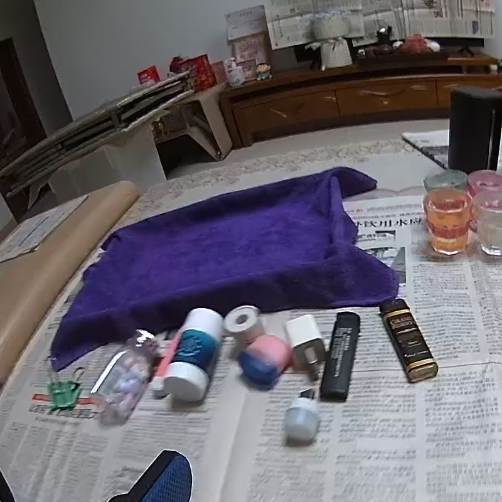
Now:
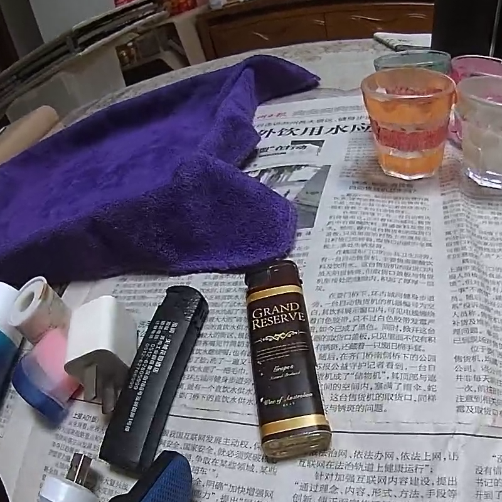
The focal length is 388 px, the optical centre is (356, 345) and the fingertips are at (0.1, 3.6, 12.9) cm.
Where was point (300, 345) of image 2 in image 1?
[418, 333]
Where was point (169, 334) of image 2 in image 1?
[348, 333]
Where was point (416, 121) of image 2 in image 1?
[454, 223]
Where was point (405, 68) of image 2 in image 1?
[443, 189]
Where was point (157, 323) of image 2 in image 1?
[338, 329]
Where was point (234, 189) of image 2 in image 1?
[365, 262]
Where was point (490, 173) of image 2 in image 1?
[493, 247]
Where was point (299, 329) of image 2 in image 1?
[416, 327]
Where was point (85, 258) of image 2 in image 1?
[266, 298]
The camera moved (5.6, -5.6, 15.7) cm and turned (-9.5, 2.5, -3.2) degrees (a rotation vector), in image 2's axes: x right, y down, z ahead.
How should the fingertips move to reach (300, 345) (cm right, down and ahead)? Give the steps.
Match in image 1: (418, 333)
Lens distortion: small
Without the rotation = (418, 333) rotated by (9.5, -2.5, 3.2) degrees = (404, 271)
Parallax in x = 404 - 300 = 104 px
Pixels from centre = 404 - 356 = 48 px
Depth = (focal length * move right - pixels from centre * move ahead) / parallax = (388 * 5.6 - 48 * 15.7) / 104 = (2172.8 - 753.6) / 104 = 1419.2 / 104 = 13.6 cm
Right of the camera = (x - centre x) * depth / focal length = (300 - 356) * 13.6 / 388 = -2.0 cm
Down from the camera = (y - centre y) * depth / focal length = (345 - 345) * 13.6 / 388 = 0.0 cm
Offset = (right, down, depth) - fingertips = (-2.0, 0.0, 13.6) - (0.1, 3.6, 12.9) = (-2.1, -3.6, 0.7) cm
If I closed now, would that point be between the fingertips? no
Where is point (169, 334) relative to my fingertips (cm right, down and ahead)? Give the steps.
Match in image 1: (348, 333)
Lens distortion: too large to triangulate
Depth ~ 13.9 cm
Right of the camera ~ -7.3 cm
Down from the camera ~ -0.5 cm
Offset = (right, down, depth) - fingertips = (-7.3, -0.5, 13.9) - (0.1, 3.6, 12.9) = (-7.4, -4.1, 1.0) cm
If I closed now, would that point be between the fingertips? no
